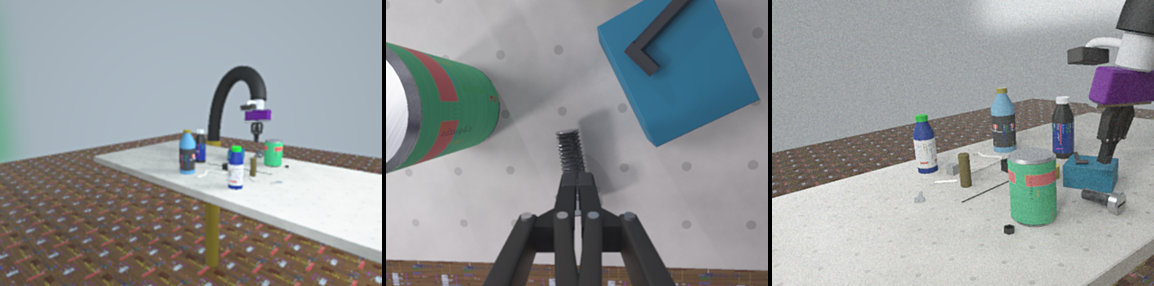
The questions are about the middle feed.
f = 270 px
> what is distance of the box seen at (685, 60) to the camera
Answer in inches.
Around 6.8 in.
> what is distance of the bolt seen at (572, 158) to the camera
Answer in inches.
Around 8.3 in.
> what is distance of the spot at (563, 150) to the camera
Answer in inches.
Around 8.3 in.
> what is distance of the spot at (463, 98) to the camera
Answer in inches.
Around 6.9 in.
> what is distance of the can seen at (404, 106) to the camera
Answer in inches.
Around 5.2 in.
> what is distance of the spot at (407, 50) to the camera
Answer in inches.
Around 5.9 in.
